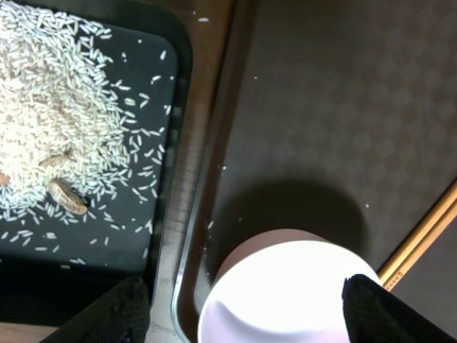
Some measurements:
> how far left right up down to get on the black tray at x=39, y=293
[inches] A rough figure will do.
Left: 5 inches, down: 4 inches.
> Figure out the distance from the fingertips to the white bowl at x=273, y=318. [inches] A rough figure will do.
7 inches.
> How much does the wrist need to advance for the fingertips to be even with the black tray at x=39, y=293? [inches] A rough figure will do.
4 inches.
